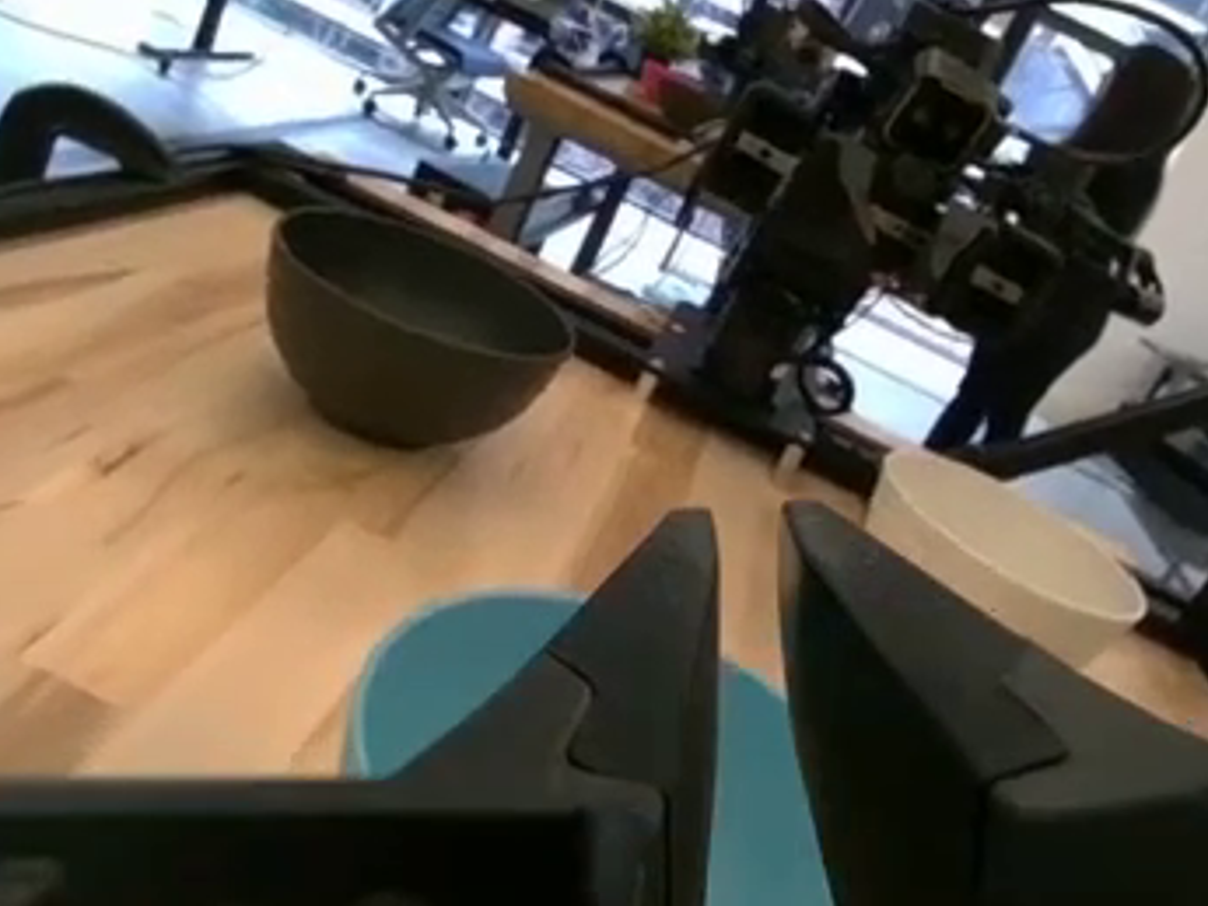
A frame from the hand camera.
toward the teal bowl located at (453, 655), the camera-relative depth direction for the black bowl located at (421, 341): closer
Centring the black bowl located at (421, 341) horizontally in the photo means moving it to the right.
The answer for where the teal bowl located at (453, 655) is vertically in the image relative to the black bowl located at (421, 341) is down.
